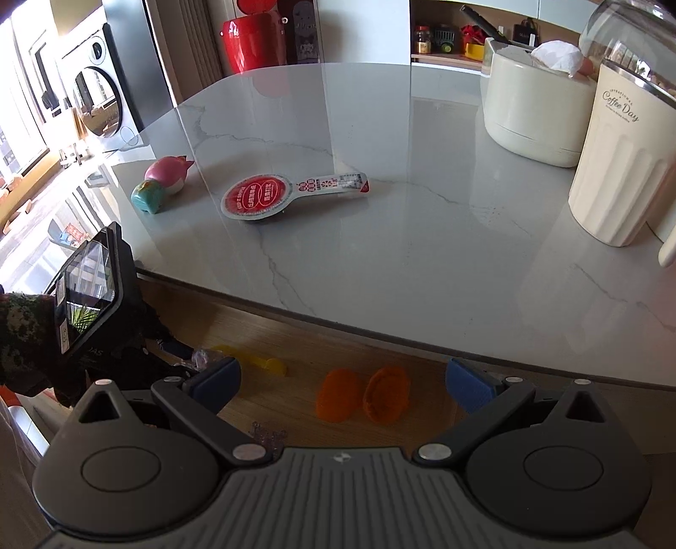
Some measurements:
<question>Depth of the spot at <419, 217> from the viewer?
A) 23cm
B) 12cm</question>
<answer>A</answer>
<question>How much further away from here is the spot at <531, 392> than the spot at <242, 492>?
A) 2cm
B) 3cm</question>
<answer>B</answer>
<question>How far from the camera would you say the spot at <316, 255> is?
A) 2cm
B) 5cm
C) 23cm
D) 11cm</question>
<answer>C</answer>
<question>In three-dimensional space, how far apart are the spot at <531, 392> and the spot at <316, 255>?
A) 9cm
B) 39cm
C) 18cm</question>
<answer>C</answer>
